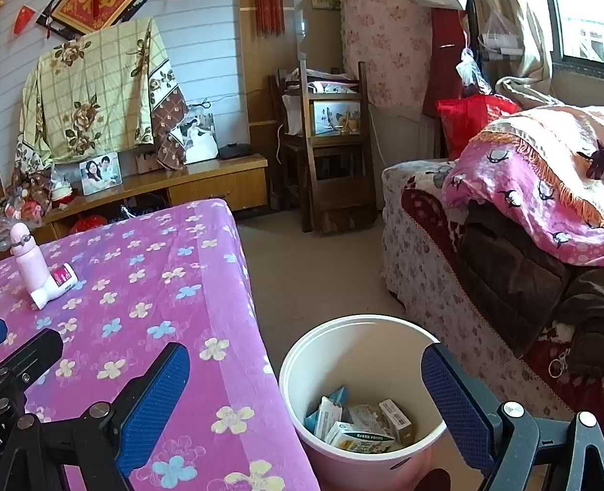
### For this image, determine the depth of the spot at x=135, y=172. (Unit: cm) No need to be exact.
about 158 cm

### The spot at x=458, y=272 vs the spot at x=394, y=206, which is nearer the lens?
the spot at x=458, y=272

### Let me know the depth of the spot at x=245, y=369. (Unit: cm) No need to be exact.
about 32 cm

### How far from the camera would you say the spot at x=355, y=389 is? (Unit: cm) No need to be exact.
about 56 cm

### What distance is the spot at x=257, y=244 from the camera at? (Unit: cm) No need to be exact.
about 156 cm

